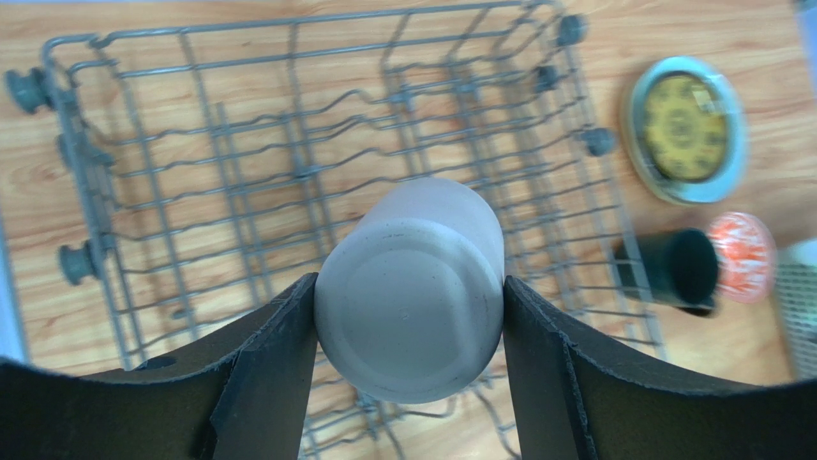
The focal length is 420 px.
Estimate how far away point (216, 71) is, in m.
0.395
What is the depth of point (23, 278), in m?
0.334
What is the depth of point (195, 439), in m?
0.061
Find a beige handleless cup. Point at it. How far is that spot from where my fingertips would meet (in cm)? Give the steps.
Where the fingertips would meet: at (412, 286), depth ≈ 14.9 cm
Beige handleless cup: at (412, 316), depth ≈ 12.3 cm
Ahead = object depth - fingertip depth = 12.3 - 14.9 = -2.6 cm
Right of the fingertips ≈ 0.0 cm
Down from the fingertips ≈ 0.6 cm
Total distance = sqrt(ahead^2 + right^2 + down^2) = sqrt((-2.6)^2 + 0.0^2 + 0.6^2) = 2.7 cm
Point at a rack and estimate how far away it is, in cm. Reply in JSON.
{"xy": [240, 182], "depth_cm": 39.1}
